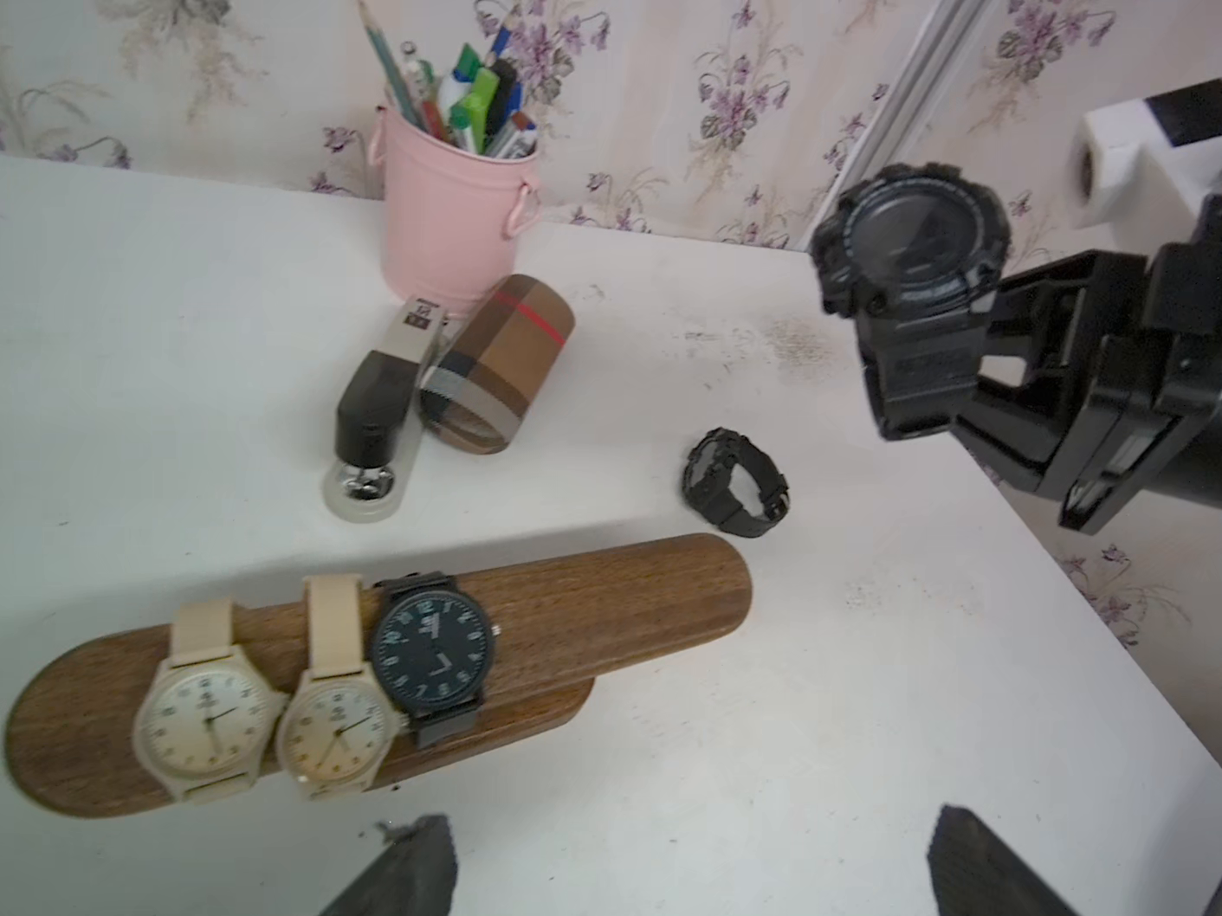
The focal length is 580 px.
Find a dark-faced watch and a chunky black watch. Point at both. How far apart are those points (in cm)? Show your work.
Dark-faced watch: pixel (431, 651), depth ≈ 20.4 cm
Chunky black watch: pixel (912, 240), depth ≈ 16.3 cm
Offset in the image plane ≈ 19.2 cm
Depth offset = 20.4 - 16.3 = 4.1 cm
Total distance = √(offset in the image plane² + depth offset²) = √(19.2² + 4.1²) = 19.6 cm
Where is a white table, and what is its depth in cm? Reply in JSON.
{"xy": [102, 361], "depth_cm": 30.8}
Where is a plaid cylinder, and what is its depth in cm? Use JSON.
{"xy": [496, 370], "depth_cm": 36.9}
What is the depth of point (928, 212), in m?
0.163
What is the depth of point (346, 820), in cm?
24.1
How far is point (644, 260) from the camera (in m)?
0.591
